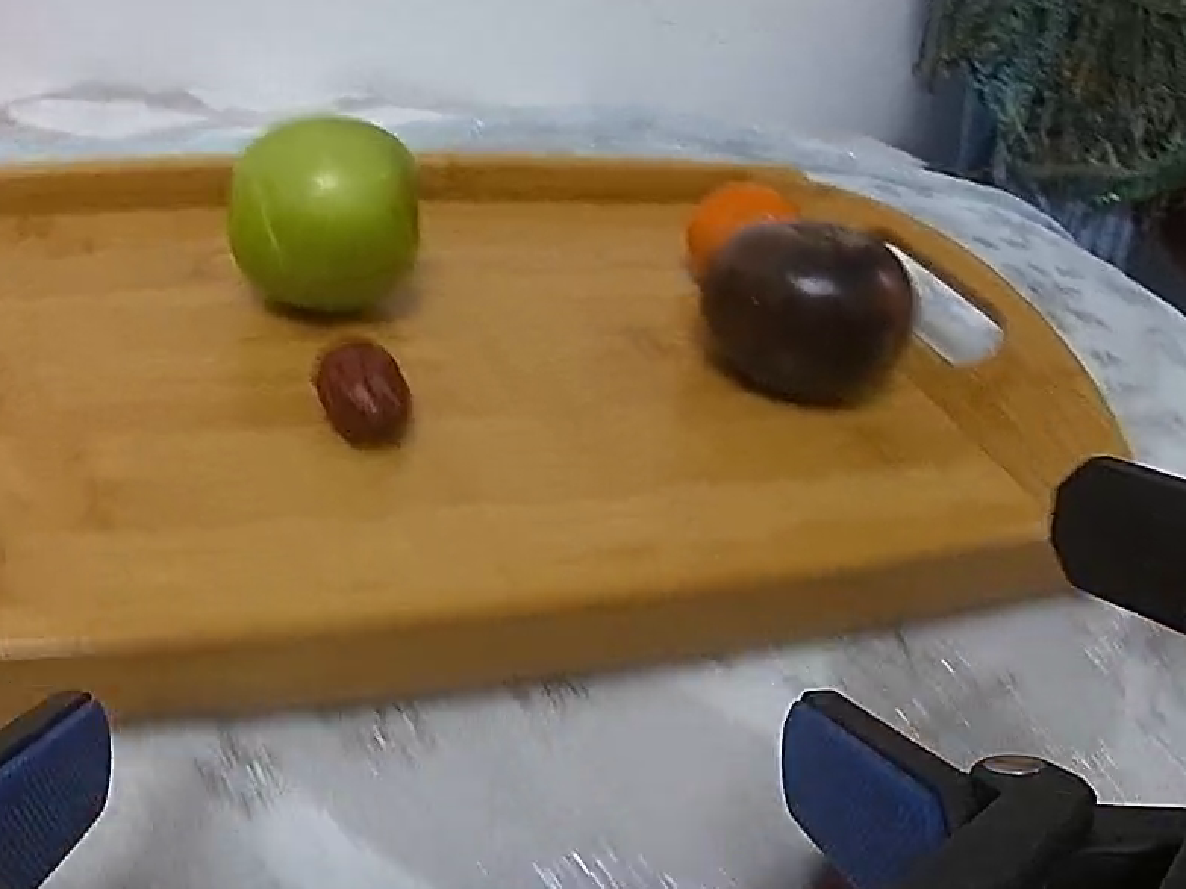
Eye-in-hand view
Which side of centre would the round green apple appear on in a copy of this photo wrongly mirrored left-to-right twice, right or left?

Left

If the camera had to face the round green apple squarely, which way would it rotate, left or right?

Left

